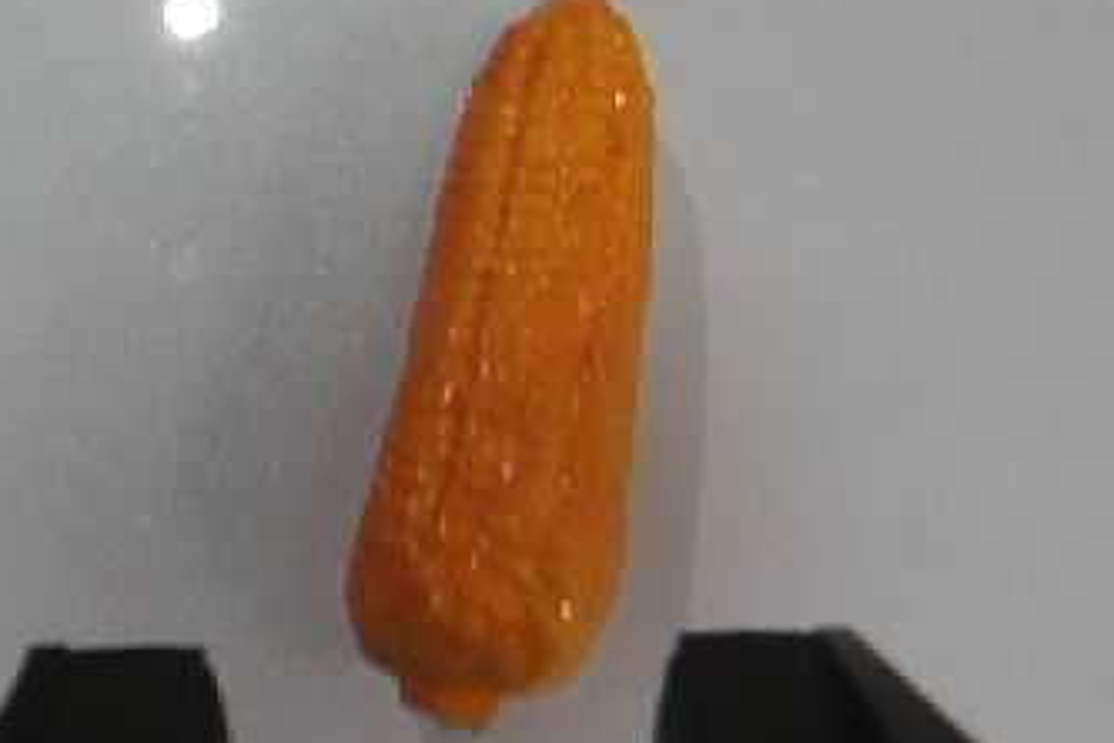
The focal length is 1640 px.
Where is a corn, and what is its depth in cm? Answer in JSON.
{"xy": [490, 553], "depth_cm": 26.5}
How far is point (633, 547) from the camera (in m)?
0.305
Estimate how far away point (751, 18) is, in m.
0.333
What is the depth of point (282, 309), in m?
0.325
